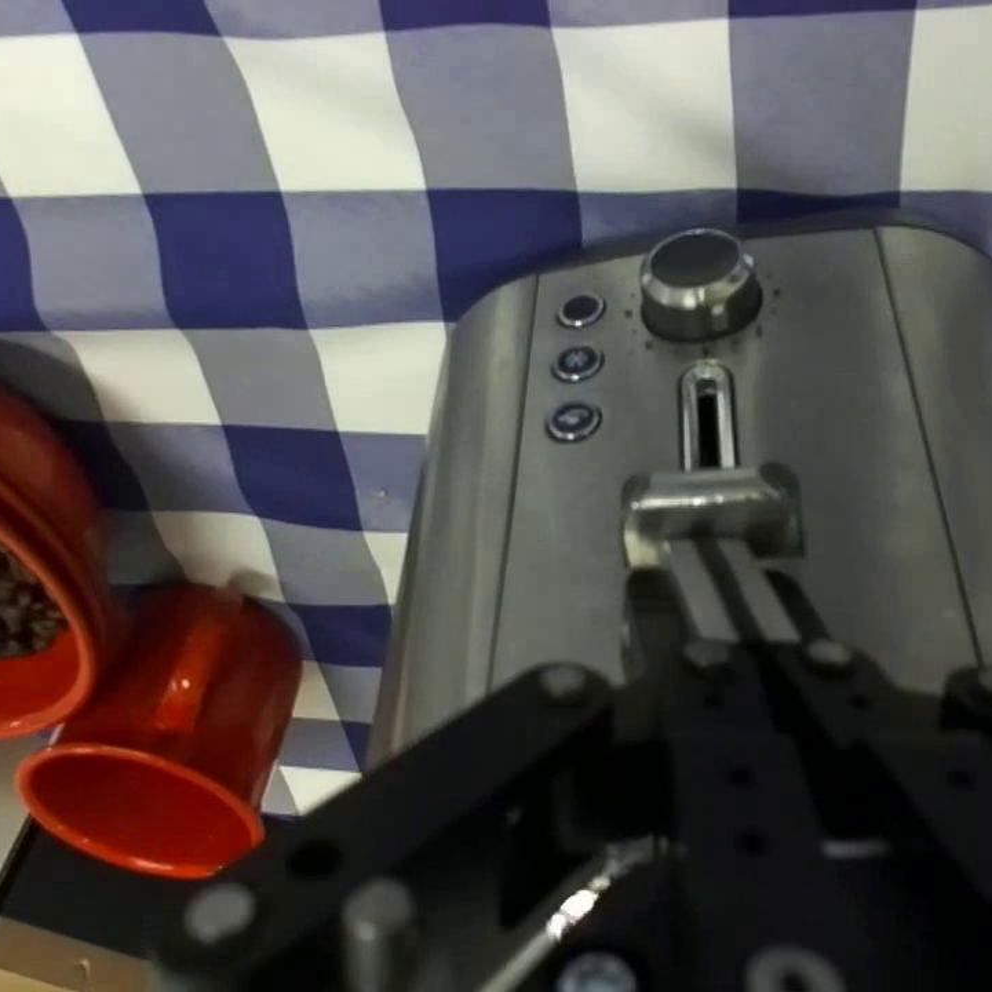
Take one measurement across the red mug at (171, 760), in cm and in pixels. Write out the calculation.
Physical span ~ 11.5 cm
Opposite edges: (99, 859), (275, 619)
Apparent span = sqrt((275 - 99)**2 + (859 - 619)**2) = 298 px
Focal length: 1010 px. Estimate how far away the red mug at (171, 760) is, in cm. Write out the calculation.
Depth = focal length * physical span / apparent span = 1010 * 11.5 / 298 = 39.0 cm
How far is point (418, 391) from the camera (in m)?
0.32
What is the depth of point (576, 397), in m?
0.23
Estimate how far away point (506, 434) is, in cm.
22.9
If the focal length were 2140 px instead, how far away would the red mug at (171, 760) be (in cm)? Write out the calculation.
Depth = focal length * physical span / apparent span = 2140 * 11.5 / 298 = 82.6 cm
